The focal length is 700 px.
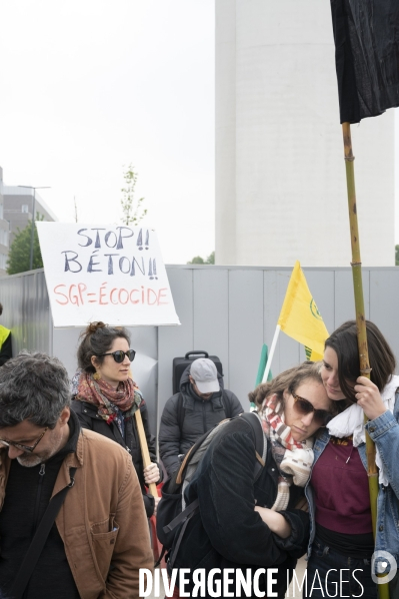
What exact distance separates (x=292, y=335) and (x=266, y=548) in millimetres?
3259

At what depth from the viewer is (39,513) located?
2.36 meters

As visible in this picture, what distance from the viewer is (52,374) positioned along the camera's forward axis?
2393 millimetres

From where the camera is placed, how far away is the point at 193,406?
622cm

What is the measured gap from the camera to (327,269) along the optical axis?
27.6 ft

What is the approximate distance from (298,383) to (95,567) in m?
1.05

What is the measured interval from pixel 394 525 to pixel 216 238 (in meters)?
20.9

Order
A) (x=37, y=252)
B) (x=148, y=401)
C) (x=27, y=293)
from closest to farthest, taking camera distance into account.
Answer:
(x=148, y=401)
(x=27, y=293)
(x=37, y=252)

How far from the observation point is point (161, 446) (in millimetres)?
6141

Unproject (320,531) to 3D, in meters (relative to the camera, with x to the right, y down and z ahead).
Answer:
(0.47, 0.91, 2.73)

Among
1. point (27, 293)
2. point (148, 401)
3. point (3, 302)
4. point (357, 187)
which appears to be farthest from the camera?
point (357, 187)

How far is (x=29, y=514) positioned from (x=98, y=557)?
289 millimetres

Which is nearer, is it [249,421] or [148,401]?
[249,421]

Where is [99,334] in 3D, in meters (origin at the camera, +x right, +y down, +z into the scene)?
(-0.59, 0.21, 4.10)

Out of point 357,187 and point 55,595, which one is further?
point 357,187

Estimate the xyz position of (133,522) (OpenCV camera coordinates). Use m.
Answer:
(-0.24, 0.81, 2.54)

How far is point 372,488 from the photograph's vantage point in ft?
8.54

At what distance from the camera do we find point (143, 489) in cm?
408

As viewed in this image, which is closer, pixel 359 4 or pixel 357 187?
pixel 359 4

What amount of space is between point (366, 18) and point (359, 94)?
0.29 m

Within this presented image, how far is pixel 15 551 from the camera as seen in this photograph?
2.38m

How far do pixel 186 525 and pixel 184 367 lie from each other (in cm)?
503

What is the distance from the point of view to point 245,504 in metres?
2.53
